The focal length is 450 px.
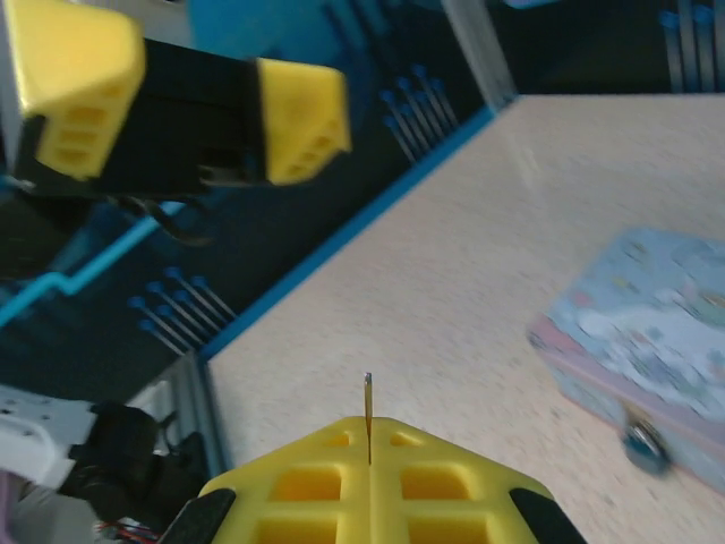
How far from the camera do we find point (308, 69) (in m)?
0.181

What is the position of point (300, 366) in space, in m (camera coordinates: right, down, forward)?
(-0.081, 0.116, 0.570)

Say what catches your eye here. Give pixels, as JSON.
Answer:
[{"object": "key", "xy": [368, 400]}]

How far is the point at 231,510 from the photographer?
5.9 cm

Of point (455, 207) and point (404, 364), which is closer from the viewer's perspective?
point (404, 364)

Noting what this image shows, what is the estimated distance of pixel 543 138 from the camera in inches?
25.41

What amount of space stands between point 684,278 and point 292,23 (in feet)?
2.055

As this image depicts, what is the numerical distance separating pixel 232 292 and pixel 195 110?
1.932 ft

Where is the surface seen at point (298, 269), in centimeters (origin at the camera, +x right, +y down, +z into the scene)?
(-11.6, -1.3, 78.3)

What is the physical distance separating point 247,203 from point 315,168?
1.792 feet

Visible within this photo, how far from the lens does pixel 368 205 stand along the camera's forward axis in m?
0.811

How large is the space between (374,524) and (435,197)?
66.1 cm

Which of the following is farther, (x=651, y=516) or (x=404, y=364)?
(x=404, y=364)

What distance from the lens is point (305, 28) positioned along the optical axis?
676 millimetres

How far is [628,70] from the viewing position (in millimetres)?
606

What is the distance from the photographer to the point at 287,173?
0.211m

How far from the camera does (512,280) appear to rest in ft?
1.565

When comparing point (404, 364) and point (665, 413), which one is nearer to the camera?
point (665, 413)
